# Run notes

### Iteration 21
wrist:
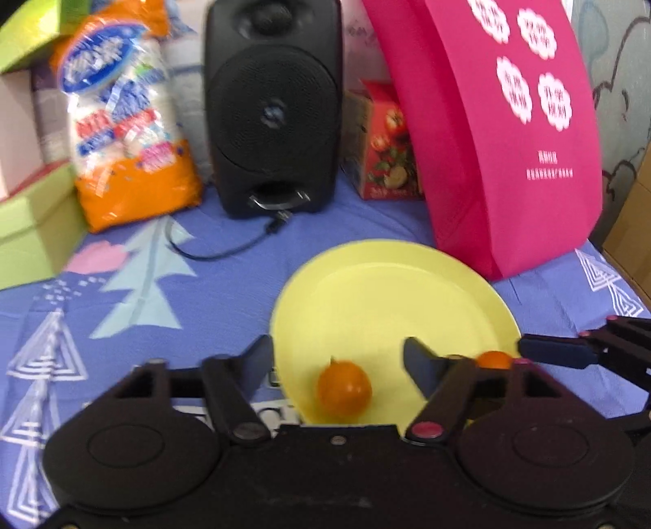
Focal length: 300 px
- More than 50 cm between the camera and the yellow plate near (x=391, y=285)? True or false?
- False
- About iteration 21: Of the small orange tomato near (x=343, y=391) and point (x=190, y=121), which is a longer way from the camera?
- Point (x=190, y=121)

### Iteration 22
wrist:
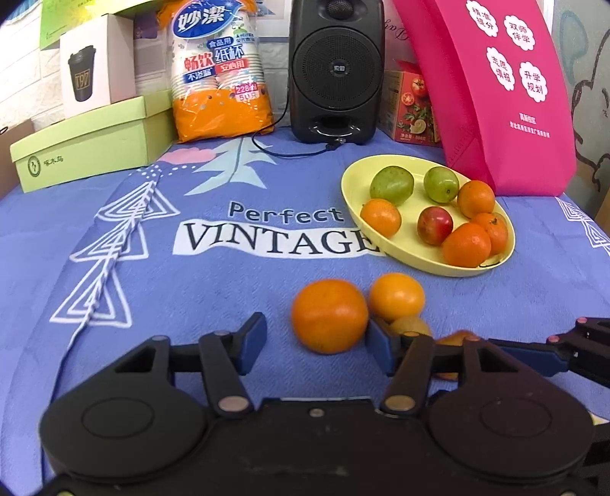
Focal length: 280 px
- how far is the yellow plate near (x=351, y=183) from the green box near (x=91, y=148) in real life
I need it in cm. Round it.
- 34 cm
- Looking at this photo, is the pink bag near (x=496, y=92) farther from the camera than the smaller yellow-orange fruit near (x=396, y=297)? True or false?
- True
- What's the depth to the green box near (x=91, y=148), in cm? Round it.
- 28 cm

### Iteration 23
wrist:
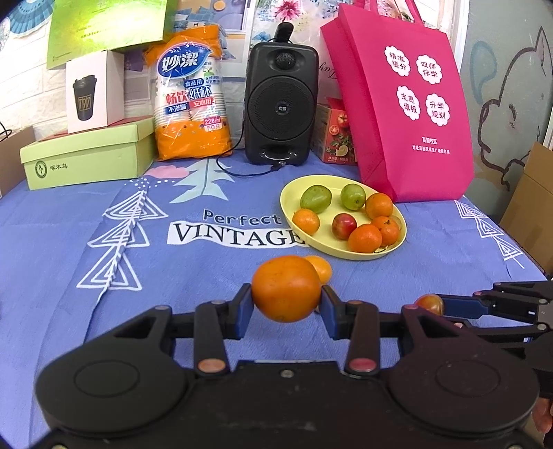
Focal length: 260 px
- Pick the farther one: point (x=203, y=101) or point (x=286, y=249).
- Point (x=203, y=101)
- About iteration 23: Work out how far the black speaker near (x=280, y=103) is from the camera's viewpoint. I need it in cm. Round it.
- 41 cm

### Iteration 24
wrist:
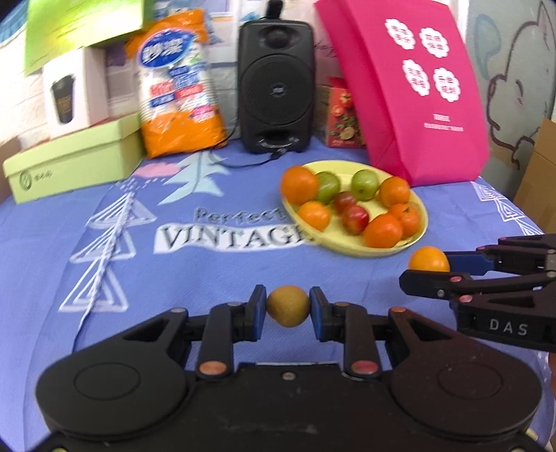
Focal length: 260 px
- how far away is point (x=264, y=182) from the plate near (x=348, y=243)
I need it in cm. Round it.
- 16 cm

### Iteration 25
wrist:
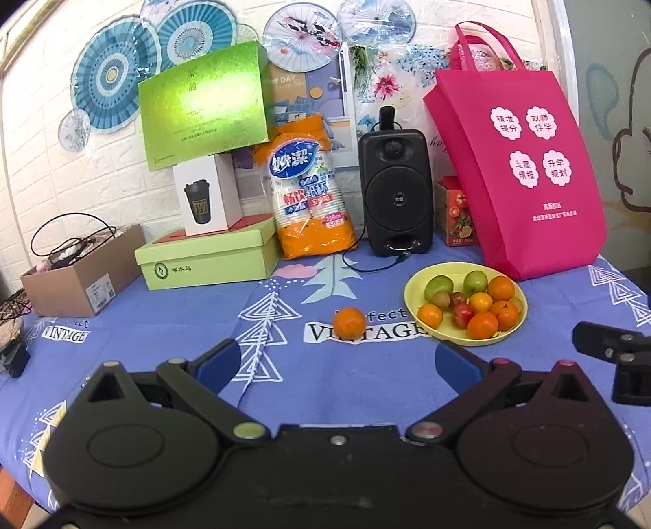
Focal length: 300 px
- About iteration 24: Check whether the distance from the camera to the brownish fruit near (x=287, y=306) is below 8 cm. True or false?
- False
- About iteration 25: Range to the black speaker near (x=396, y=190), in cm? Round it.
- 52 cm
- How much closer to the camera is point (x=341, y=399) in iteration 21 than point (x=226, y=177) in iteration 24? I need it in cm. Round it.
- 20 cm
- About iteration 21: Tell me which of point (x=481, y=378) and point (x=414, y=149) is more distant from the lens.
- Point (x=414, y=149)
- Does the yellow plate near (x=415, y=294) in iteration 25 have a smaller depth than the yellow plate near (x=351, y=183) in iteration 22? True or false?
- False
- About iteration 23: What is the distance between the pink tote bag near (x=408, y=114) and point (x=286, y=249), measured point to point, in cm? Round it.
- 35 cm
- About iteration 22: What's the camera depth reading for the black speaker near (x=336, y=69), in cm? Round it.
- 31 cm
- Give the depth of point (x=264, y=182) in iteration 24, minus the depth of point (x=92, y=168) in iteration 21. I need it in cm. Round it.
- 12 cm
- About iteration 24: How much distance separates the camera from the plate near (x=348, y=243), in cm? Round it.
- 24 cm
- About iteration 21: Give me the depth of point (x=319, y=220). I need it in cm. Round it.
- 31 cm
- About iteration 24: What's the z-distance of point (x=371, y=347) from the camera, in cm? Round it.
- 7 cm
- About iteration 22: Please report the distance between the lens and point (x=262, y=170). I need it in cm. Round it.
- 30 cm
